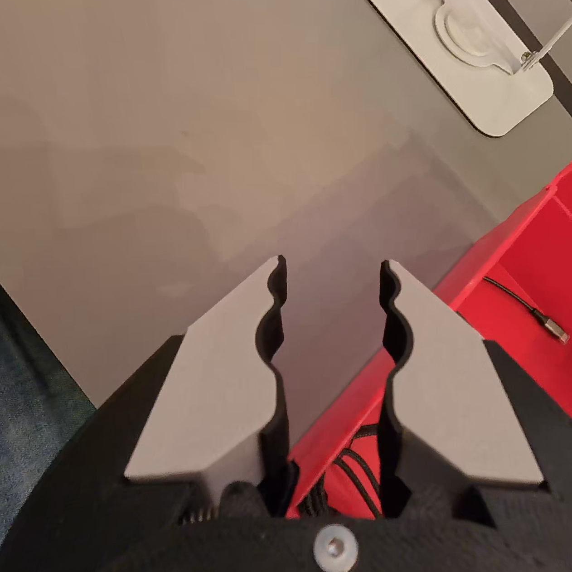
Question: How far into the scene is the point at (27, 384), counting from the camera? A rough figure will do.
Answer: Relative to the camera, the point at (27, 384) sits at a depth of 26 cm.

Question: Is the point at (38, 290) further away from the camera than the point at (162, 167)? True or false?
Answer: false

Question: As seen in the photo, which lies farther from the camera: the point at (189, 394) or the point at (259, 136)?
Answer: Of the point at (189, 394) and the point at (259, 136), the one farther from the camera is the point at (259, 136).

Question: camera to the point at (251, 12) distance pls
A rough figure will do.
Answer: The point at (251, 12) sits 34 cm from the camera.

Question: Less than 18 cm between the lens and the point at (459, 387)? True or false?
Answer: true

